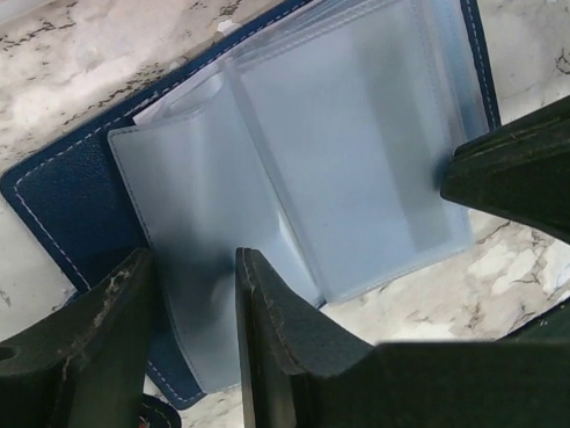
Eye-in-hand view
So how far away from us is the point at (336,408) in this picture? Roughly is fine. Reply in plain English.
The point at (336,408) is at a depth of 5 cm.

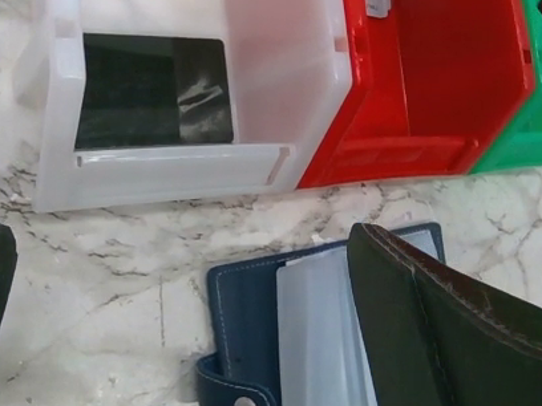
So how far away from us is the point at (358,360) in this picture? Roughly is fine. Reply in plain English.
The point at (358,360) is at a depth of 32 cm.

